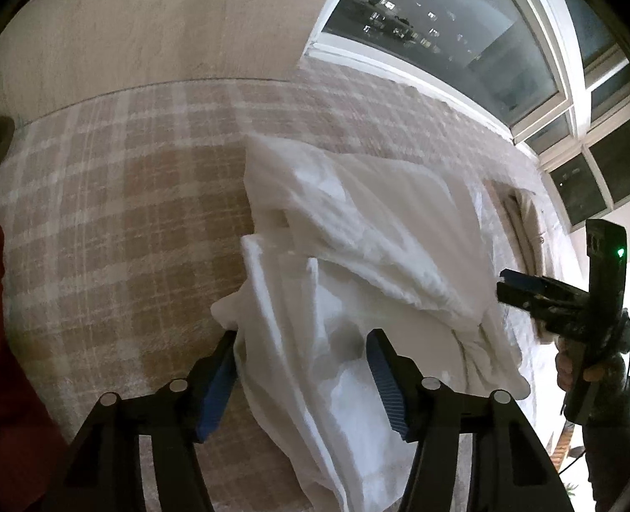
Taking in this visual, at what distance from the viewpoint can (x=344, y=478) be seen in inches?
3.73

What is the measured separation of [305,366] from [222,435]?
54 millimetres

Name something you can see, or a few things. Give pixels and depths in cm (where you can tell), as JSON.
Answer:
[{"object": "plaid bed cover", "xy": [114, 234], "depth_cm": 10.2}, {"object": "white shirt", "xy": [352, 255]}]

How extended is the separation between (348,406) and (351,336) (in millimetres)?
36

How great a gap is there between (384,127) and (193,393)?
0.246m

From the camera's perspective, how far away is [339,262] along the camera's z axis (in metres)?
0.120

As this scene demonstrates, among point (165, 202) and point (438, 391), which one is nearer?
point (438, 391)

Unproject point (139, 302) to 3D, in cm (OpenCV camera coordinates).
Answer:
(-8.2, 2.2, 9.8)

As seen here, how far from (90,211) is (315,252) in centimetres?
12.6

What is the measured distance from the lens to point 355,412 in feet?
0.358

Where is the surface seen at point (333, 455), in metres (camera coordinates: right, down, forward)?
(0.010, 0.097, 0.097)

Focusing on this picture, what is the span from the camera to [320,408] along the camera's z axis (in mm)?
101

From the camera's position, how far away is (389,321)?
0.138 metres

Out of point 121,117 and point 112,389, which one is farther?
point 121,117

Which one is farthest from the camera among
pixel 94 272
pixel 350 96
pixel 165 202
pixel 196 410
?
pixel 350 96

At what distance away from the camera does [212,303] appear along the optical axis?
113 mm

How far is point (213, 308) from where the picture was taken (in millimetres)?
108

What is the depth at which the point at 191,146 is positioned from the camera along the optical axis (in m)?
0.135
